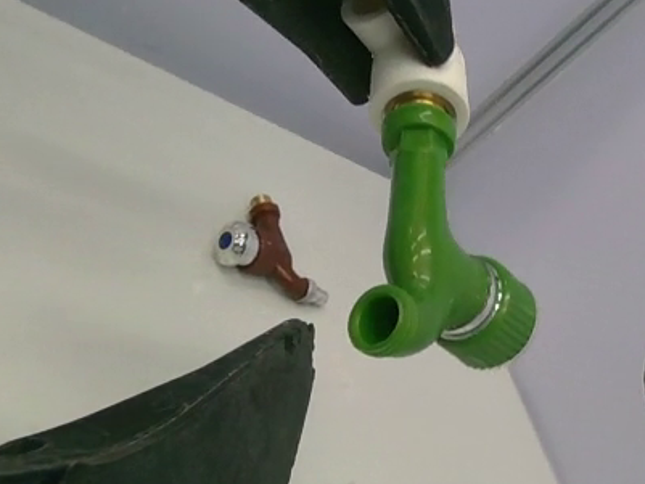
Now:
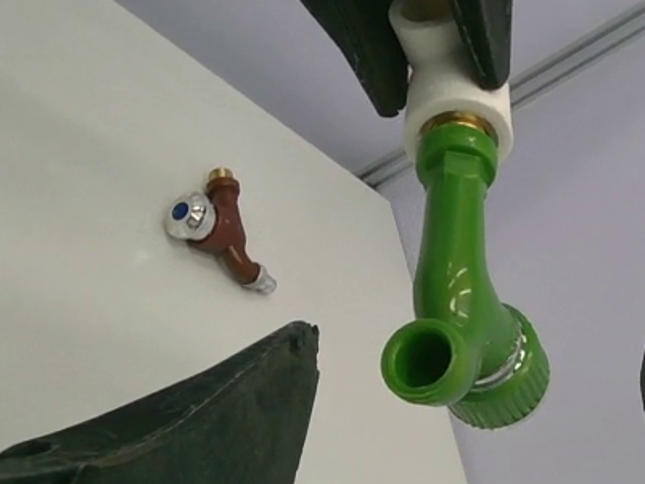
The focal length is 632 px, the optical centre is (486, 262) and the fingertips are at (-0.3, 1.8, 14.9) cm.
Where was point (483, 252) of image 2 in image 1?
[444, 215]
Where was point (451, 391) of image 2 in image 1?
[405, 342]
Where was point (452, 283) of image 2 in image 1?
[413, 247]
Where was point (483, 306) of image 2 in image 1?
[445, 261]
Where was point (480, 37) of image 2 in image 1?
[414, 21]
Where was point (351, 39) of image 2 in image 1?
[310, 42]
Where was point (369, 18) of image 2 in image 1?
[321, 20]
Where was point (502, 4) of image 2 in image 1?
out of view
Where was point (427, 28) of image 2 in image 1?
[373, 19]
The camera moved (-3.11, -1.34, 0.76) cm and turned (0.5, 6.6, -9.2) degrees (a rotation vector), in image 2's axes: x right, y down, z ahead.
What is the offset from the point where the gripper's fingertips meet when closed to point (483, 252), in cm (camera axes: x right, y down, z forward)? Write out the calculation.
Same point in image 1: (444, 215)
Lens distortion: small
Without the rotation = (444, 215) rotated by (-0.5, -6.6, 9.2) degrees = (378, 208)
Disparity in x = 378 - 483 = -105 px
Pixels from centre = 378 - 486 = -108 px
Depth = (focal length × move right - pixels from centre × move ahead) / disparity = (632 × (-3.11) - (-108) × 0.76) / (-105) = (-1965.52 - (-82.08)) / (-105) = -1883.44 / (-105) = 17.9 cm
Right of the camera = (x - centre x) × depth / focal length = (483 - 486) × 17.9 / 632 = -0.1 cm
Down from the camera = (y - centre y) × depth / focal length = (252 - 262) × 17.9 / 632 = -0.3 cm
From the fingertips = (right, down, depth) - fingertips = (-0.1, -0.3, 17.9) - (-0.3, 1.8, 14.9) = (0.2, -2.1, 3.0) cm
Between the fingers? no
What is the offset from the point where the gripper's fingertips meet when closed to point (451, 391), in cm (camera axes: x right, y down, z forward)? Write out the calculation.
Same point in image 1: (405, 342)
Lens distortion: small
Without the rotation = (405, 342) rotated by (-0.5, -6.6, 9.2) degrees = (317, 329)
Disparity in x = 317 - 451 = -134 px
Pixels from centre = 317 - 486 = -169 px
Depth = (focal length × move right - pixels from centre × move ahead) / disparity = (632 × (-3.11) - (-169) × 0.76) / (-134) = (-1965.52 - (-128.44)) / (-134) = -1837.08 / (-134) = 13.7 cm
Right of the camera = (x - centre x) × depth / focal length = (451 - 486) × 13.7 / 632 = -0.8 cm
Down from the camera = (y - centre y) × depth / focal length = (391 - 262) × 13.7 / 632 = 2.8 cm
From the fingertips = (right, down, depth) - fingertips = (-0.8, 2.8, 13.7) - (-0.3, 1.8, 14.9) = (-0.5, 1.0, -1.2) cm
Between the fingers? yes
